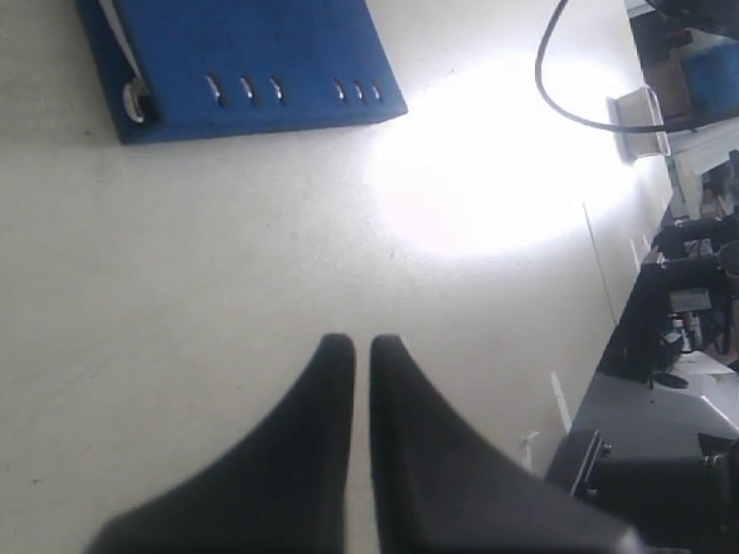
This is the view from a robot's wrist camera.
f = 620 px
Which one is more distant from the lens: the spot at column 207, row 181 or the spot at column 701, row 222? the spot at column 701, row 222
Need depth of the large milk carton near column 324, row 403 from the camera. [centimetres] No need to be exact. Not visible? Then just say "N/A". N/A
